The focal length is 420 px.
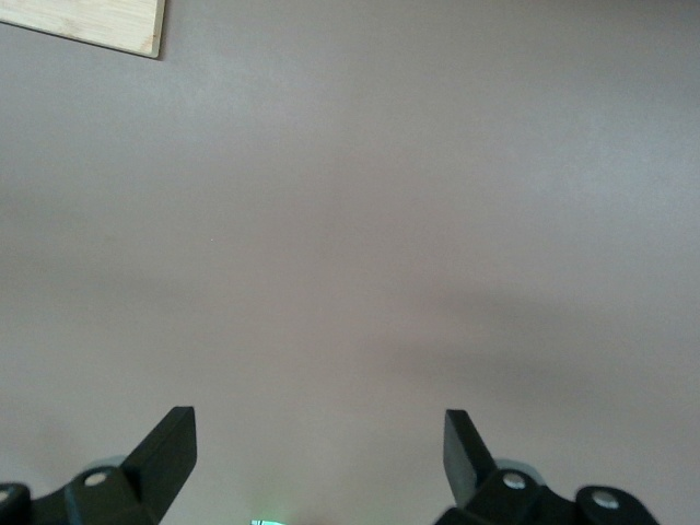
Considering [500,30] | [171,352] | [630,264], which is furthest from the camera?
[171,352]

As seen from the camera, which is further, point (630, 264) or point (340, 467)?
point (340, 467)

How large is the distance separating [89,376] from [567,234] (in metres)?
0.685

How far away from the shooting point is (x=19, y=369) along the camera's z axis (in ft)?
1.979

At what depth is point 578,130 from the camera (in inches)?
19.94

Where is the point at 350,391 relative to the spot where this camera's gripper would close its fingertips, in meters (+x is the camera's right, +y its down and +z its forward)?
(0.008, 0.119, 0.431)

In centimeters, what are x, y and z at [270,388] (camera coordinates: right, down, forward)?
(-11.6, 17.6, 59.8)

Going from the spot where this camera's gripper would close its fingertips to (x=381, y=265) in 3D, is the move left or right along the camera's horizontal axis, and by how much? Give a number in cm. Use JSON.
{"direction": "right", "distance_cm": 4.8}

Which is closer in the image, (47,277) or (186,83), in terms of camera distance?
(186,83)

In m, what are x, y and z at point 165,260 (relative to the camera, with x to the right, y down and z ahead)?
(-0.248, -0.004, 0.560)

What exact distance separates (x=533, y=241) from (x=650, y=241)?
0.149 m

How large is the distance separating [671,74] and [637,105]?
4.7cm

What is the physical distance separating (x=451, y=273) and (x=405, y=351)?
0.406 ft

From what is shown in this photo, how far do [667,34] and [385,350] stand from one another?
504mm

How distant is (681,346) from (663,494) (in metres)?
0.234

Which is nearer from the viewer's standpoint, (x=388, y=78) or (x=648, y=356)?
(x=388, y=78)

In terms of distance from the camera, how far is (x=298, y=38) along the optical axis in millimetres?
492

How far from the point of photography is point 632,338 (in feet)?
1.851

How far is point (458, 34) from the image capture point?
1.595ft

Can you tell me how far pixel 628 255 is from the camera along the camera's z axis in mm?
539

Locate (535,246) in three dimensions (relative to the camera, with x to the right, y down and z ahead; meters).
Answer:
(0.234, -0.023, 0.541)

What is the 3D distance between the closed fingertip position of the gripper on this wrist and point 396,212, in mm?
398

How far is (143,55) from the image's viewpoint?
0.492 meters

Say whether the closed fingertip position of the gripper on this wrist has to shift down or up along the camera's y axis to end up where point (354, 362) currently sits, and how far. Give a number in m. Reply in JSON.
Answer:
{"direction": "down", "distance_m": 0.076}

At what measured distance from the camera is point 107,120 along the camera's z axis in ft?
1.708

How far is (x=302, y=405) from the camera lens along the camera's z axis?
1.978 feet

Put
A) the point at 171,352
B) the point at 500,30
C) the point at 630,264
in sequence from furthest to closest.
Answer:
the point at 171,352, the point at 630,264, the point at 500,30
